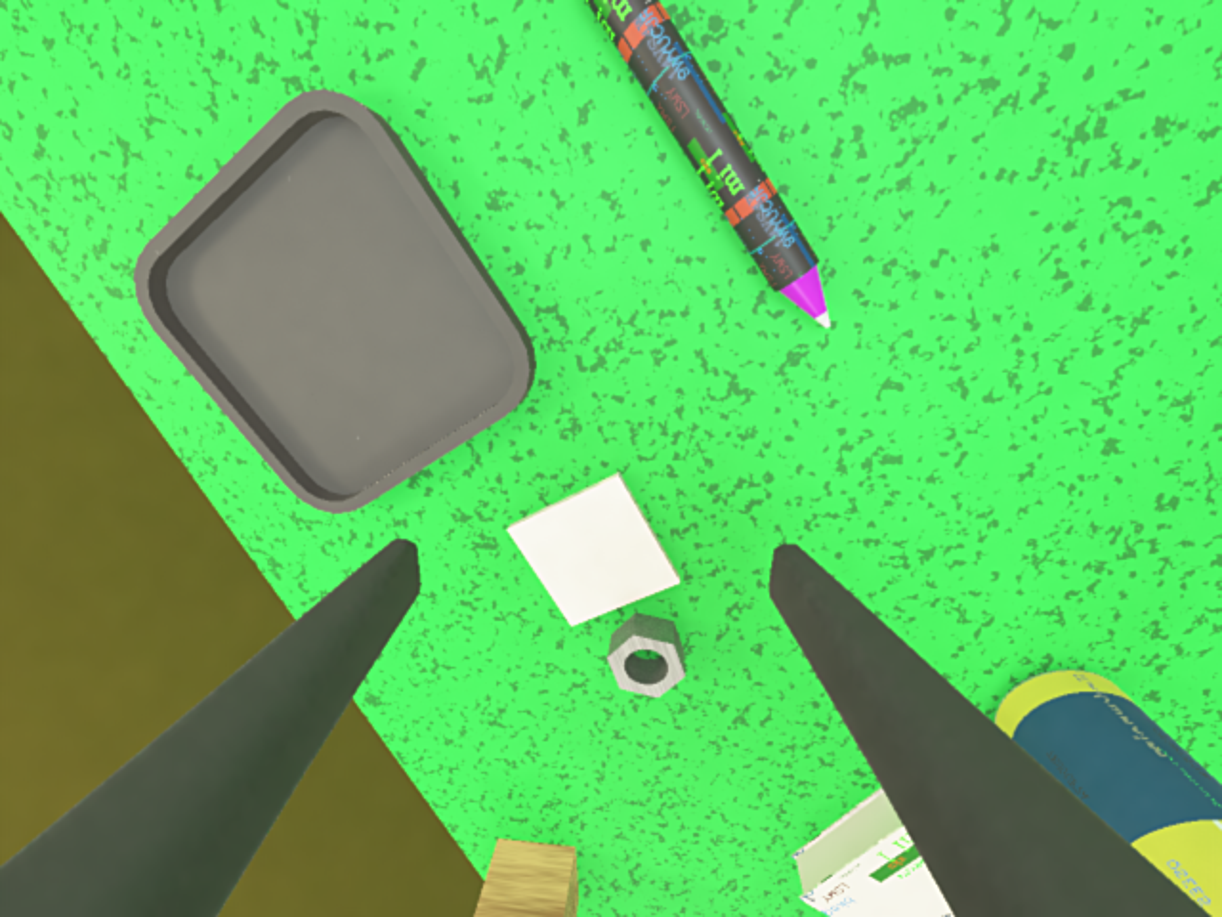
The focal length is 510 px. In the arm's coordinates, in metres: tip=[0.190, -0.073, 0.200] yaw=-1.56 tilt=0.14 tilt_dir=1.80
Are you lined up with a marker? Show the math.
Marker: pixel (715, 148)
Where the gripper would land: (631, 433)
Error right in the image ≈ 0.024 m
Error up in the image ≈ 0.102 m
Image right, in the arm's axes = (cos(yaw), sin(yaw)) = (cos(-1.56), sin(-1.56)) = (0.011, -1.000)
Image up, in the arm's axes = (-sin(yaw), cos(yaw)) = (1.000, 0.011)
Move = error right * image right + error up * image up = 0.024 * (0.011, -1.000) + 0.102 * (1.000, 0.011) = (0.102, -0.023) m
New position = tip + move = (0.190, -0.073) + (0.102, -0.023) = (0.292, -0.096) m
Distance to move = sqrt(0.102^2 + (-0.023)^2) = 0.105 m
Lined up (within 0.02 m)? 0.105 >= 0.02, so no
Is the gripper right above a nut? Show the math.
Nut: pixel (640, 667)
Where the gripper would land: (631, 433)
Error right in the image ≈ 0.009 m
Error up in the image ≈ -0.117 m
Image right, in the arm's axes = (cos(yaw), sin(yaw)) = (cos(-1.56), sin(-1.56)) = (0.011, -1.000)
Image up, in the arm's axes = (-sin(yaw), cos(yaw)) = (1.000, 0.011)
Move = error right * image right + error up * image up = 0.009 * (0.011, -1.000) + (-0.117) * (1.000, 0.011) = (-0.117, -0.010) m
New position = tip + move = (0.190, -0.073) + (-0.117, -0.010) = (0.073, -0.083) m
Distance to move = sqrt((-0.117)^2 + (-0.010)^2) = 0.117 m
Lined up (within 0.02 m)? 0.117 >= 0.02, so no
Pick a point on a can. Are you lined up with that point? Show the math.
Can: pixel (1123, 772)
Where the gripper would land: (631, 433)
Error right in the image ≈ 0.185 m
Error up in the image ≈ -0.101 m
Image right, in the arm's axes = (cos(yaw), sin(yaw)) = (cos(-1.56), sin(-1.56)) = (0.011, -1.000)
Image up, in the arm's axes = (-sin(yaw), cos(yaw)) = (1.000, 0.011)
Move = error right * image right + error up * image up = 0.185 * (0.011, -1.000) + (-0.101) * (1.000, 0.011) = (-0.099, -0.186) m
New position = tip + move = (0.190, -0.073) + (-0.099, -0.186) = (0.091, -0.259) m
Distance to move = sqrt((-0.099)^2 + (-0.186)^2) = 0.211 m
Lined up (within 0.02 m)? 0.211 >= 0.02, so no
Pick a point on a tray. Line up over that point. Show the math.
Tray: pixel (335, 306)
Where the gripper would land: (631, 433)
Error right in the image ≈ -0.123 m
Error up in the image ≈ 0.048 m
Image right, in the arm's axes = (cos(yaw), sin(yaw)) = (cos(-1.56), sin(-1.56)) = (0.011, -1.000)
Image up, in the arm's axes = (-sin(yaw), cos(yaw)) = (1.000, 0.011)
Move = error right * image right + error up * image up = -0.123 * (0.011, -1.000) + 0.048 * (1.000, 0.011) = (0.047, 0.124) m
New position = tip + move = (0.190, -0.073) + (0.047, 0.124) = (0.237, 0.051) m
Distance to move = sqrt(0.047^2 + 0.124^2) = 0.133 m
Already lined up (within 0.02 m)? 0.133 >= 0.02, so no
